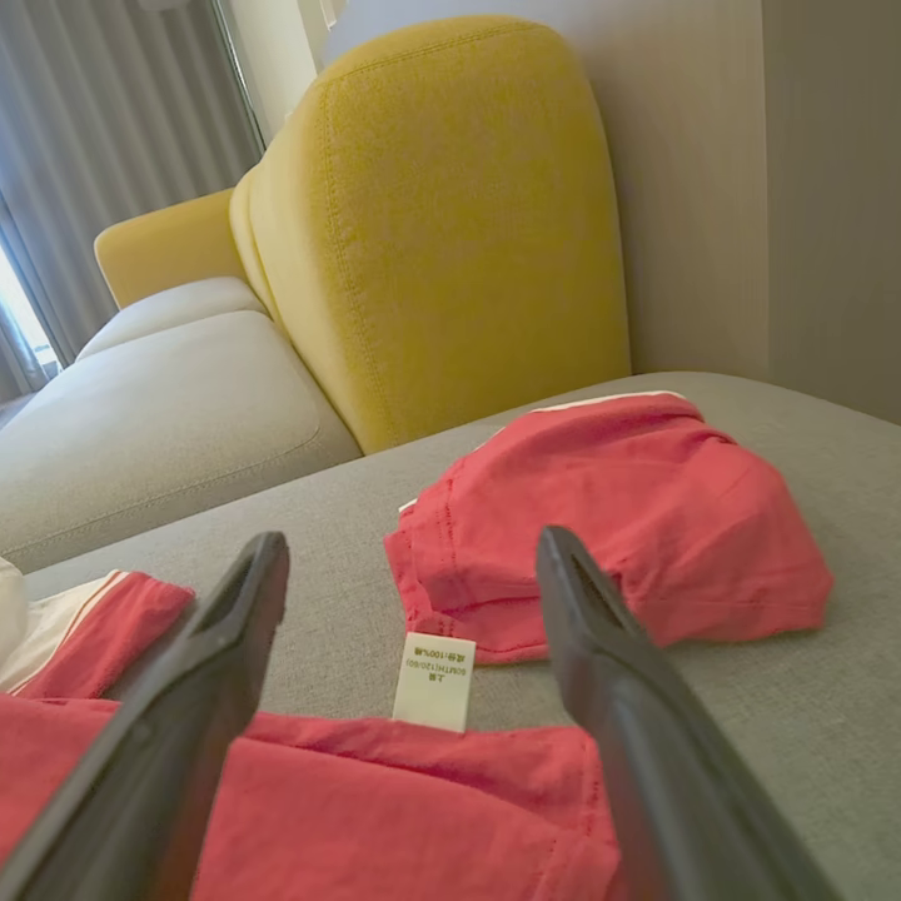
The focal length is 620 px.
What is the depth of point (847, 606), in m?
0.236
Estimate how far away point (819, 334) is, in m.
0.524
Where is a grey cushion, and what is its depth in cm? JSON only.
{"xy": [183, 421], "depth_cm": 76.1}
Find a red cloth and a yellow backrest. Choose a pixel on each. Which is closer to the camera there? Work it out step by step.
Red cloth: at (611, 467), depth ≈ 29.2 cm
Yellow backrest: at (422, 210), depth ≈ 55.0 cm
Comparison: 29.2 < 55.0
Closer to the camera: red cloth
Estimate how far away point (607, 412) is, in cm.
31.4
